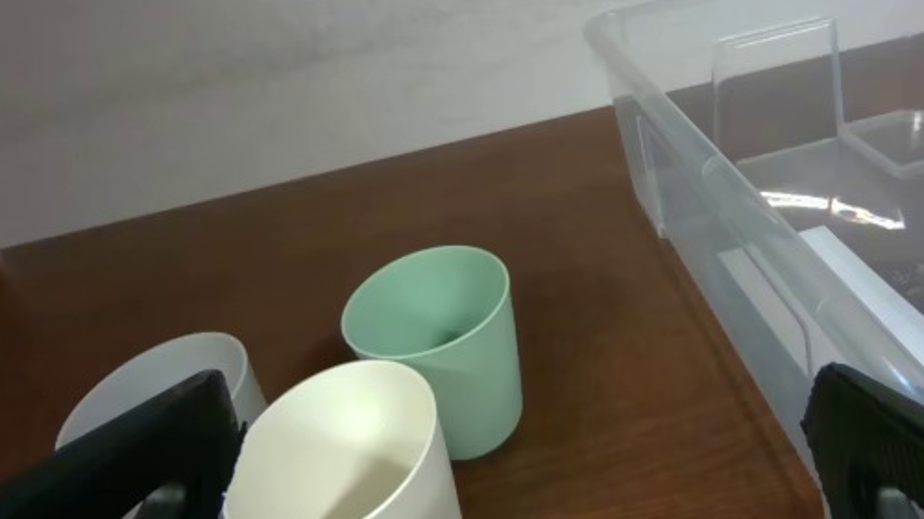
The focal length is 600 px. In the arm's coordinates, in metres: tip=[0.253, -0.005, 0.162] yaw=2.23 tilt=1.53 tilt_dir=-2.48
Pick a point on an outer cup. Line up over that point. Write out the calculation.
Outer cup: pixel (344, 457)
Where the gripper would land: below the image
Offset right in the image: about -0.105 m
Offset up in the image: about 0.100 m
Image right, in the arm's axes = (cos(yaw), sin(yaw)) = (cos(2.23), sin(2.23)) = (-0.612, 0.790)
Image up, in the arm's axes = (-sin(yaw), cos(yaw)) = (-0.790, -0.612)
Move = offset right * image right + offset up * image up = -0.105 * (-0.612, 0.790) + 0.100 * (-0.790, -0.612) = (-0.015, -0.144) m
Goal = tip + move = (0.253, -0.005) + (-0.015, -0.144) = (0.238, -0.149) m
Length of the move = sqrt((-0.015)^2 + (-0.144)^2) = 0.145 m
Lined up to begin with (within 0.02 m)? 0.145 >= 0.02, so no
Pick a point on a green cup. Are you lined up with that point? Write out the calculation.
Green cup: pixel (429, 314)
Where the gripper would land: below the image
Offset right in the image: about -0.078 m
Offset up in the image: about 0.180 m
Image right, in the arm's axes = (cos(yaw), sin(yaw)) = (cos(2.23), sin(2.23)) = (-0.612, 0.790)
Image up, in the arm's axes = (-sin(yaw), cos(yaw)) = (-0.790, -0.612)
Move = offset right * image right + offset up * image up = -0.078 * (-0.612, 0.790) + 0.180 * (-0.790, -0.612) = (-0.094, -0.172) m
Goal = tip + move = (0.253, -0.005) + (-0.094, -0.172) = (0.159, -0.177) m
Length of the move = sqrt((-0.094)^2 + (-0.172)^2) = 0.196 m
Lined up (within 0.02 m)? 0.196 >= 0.02, so no
